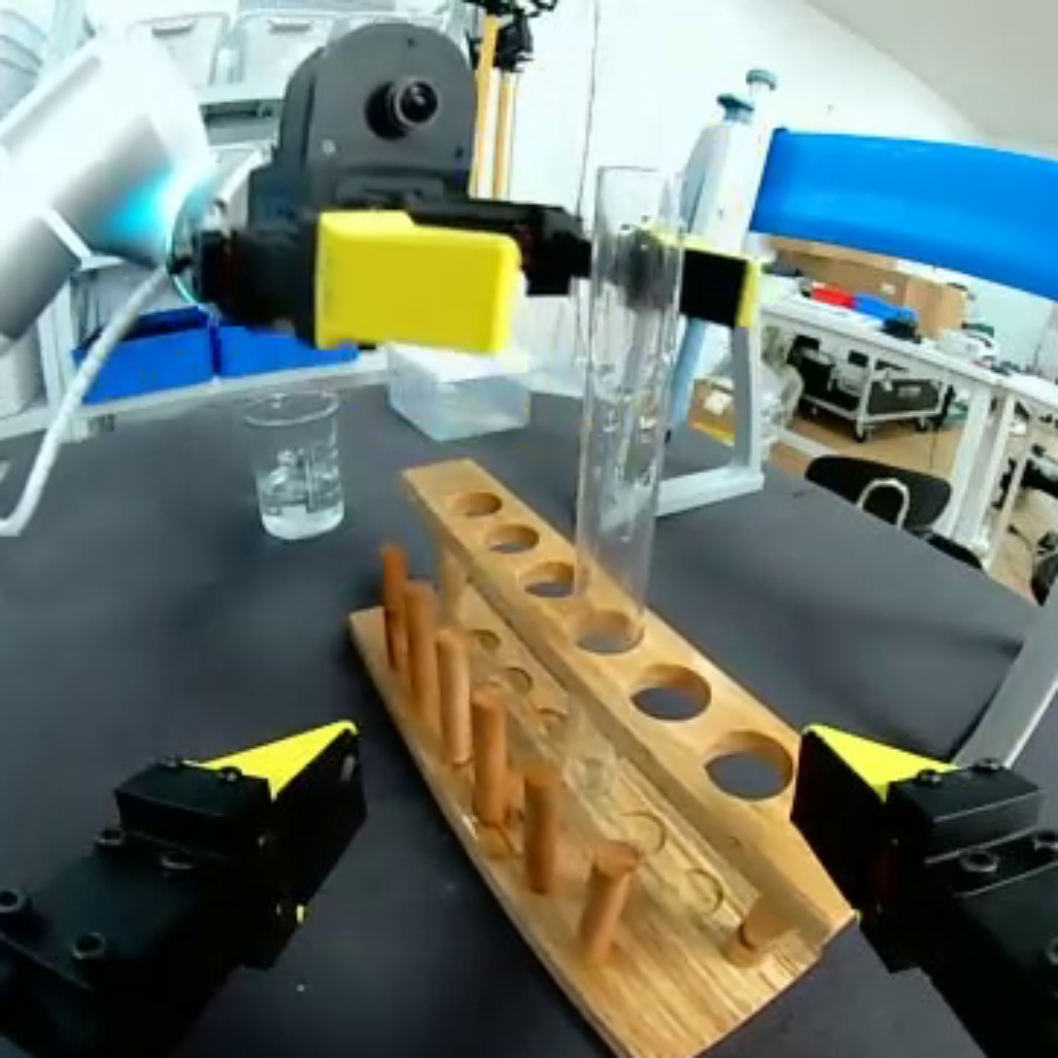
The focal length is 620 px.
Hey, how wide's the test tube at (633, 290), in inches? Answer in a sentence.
To fit around the test tube at (633, 290), the fingers should spread 0.7 inches.
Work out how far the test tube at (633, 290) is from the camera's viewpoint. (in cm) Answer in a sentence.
The z-distance from the camera to the test tube at (633, 290) is 12.8 centimeters.
